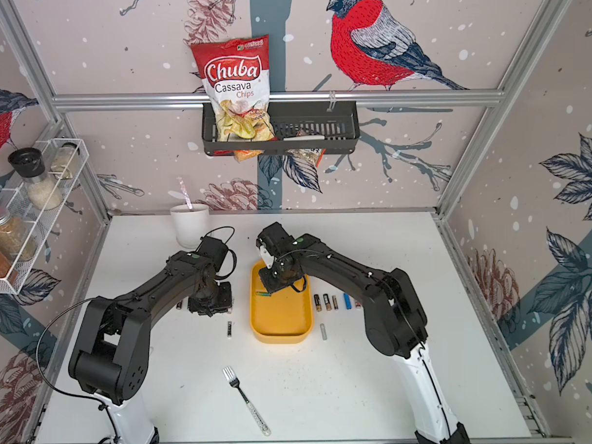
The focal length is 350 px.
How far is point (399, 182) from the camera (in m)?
1.222
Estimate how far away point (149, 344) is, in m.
0.510
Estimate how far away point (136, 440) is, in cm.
61.2
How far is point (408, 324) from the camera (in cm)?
60.4
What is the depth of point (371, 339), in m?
0.631
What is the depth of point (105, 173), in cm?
115.5
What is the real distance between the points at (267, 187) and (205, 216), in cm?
28.9
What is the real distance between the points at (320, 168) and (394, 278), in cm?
65.8
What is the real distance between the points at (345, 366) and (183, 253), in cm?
50.5
